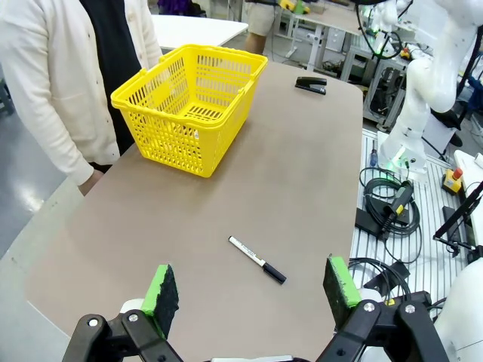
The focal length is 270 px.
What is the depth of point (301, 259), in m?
0.518
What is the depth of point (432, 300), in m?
0.591
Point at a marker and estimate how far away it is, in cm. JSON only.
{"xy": [269, 269], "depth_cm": 49.0}
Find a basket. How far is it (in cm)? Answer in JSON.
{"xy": [185, 107], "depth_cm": 79.9}
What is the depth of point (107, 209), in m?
0.555
